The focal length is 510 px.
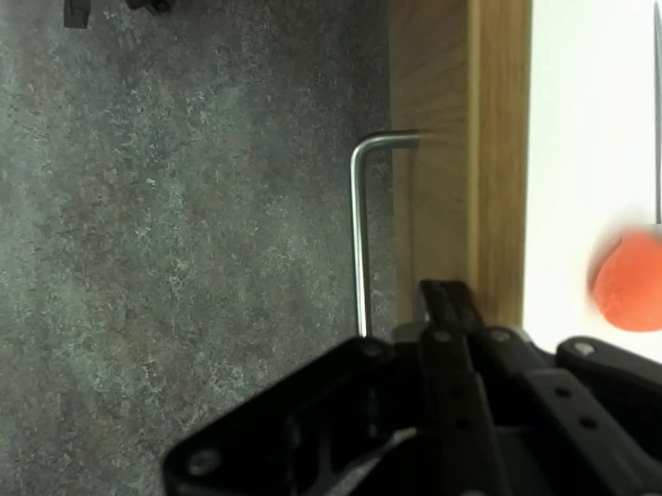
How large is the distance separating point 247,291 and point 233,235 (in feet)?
0.40

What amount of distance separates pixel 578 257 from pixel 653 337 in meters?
0.07

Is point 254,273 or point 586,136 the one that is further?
point 254,273

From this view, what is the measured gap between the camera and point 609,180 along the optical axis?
10.73 inches

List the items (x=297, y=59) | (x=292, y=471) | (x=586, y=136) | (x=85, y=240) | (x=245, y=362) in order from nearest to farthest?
1. (x=292, y=471)
2. (x=586, y=136)
3. (x=297, y=59)
4. (x=85, y=240)
5. (x=245, y=362)

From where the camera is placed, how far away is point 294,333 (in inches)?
42.69

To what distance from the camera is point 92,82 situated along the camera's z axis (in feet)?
3.12

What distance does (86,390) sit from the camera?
1.10m

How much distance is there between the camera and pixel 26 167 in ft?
3.23

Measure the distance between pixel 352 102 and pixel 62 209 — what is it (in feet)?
1.98

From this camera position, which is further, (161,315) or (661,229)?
(161,315)

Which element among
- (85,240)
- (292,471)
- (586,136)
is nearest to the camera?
(292,471)

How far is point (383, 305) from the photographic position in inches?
42.17

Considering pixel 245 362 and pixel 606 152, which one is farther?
pixel 245 362

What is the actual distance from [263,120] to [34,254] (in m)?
0.53

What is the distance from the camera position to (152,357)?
1.09m

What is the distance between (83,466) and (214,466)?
1.27 metres

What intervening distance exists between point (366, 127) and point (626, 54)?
2.429ft

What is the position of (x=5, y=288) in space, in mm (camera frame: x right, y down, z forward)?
(-657, 82, 1042)

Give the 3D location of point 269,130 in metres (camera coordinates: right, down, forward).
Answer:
(-0.117, -0.226, 0.977)

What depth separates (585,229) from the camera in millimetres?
279

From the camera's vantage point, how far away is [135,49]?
93.8 centimetres

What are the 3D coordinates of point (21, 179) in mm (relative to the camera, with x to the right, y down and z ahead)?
(-594, -132, 990)
